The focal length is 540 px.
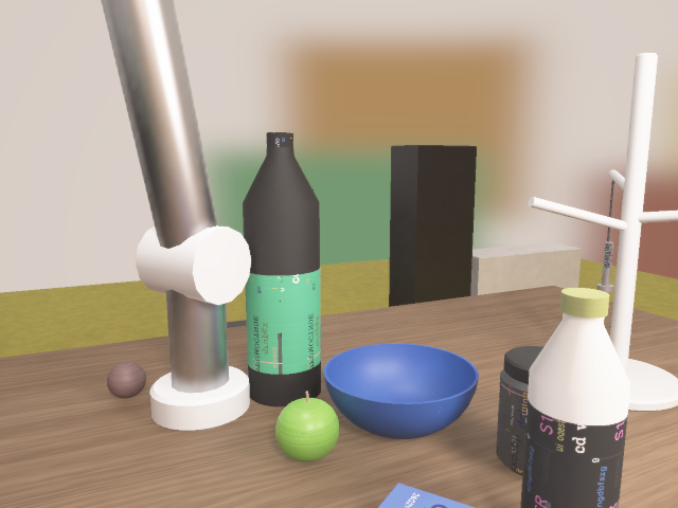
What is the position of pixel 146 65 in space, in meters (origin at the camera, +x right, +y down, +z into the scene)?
(-0.173, -0.170, 0.494)

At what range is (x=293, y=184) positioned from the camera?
0.594 meters

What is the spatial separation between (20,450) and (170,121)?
1.157 feet

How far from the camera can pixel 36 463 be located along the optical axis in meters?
0.519

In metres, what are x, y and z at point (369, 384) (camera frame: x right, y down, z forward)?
(0.036, 0.155, 0.631)

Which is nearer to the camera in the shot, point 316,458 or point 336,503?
point 336,503

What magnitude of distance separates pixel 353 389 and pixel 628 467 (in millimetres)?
288

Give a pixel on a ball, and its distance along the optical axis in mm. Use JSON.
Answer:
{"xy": [126, 380], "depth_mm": 633}

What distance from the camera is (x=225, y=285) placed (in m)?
0.568

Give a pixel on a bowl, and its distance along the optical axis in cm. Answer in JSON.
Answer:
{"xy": [400, 383], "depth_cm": 63.7}

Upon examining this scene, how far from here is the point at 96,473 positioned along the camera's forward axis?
0.499 meters

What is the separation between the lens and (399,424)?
0.502 m

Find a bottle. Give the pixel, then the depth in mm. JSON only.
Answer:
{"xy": [283, 279], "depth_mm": 597}

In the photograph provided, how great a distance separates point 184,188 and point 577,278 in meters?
2.552

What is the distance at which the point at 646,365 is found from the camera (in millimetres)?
692

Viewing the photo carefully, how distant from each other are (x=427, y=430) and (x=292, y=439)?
0.424 feet

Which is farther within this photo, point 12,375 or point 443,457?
point 12,375

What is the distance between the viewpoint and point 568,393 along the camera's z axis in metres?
0.335

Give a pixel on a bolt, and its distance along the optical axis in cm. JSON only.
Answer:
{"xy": [606, 269], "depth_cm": 76.4}

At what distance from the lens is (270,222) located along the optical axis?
0.586 m
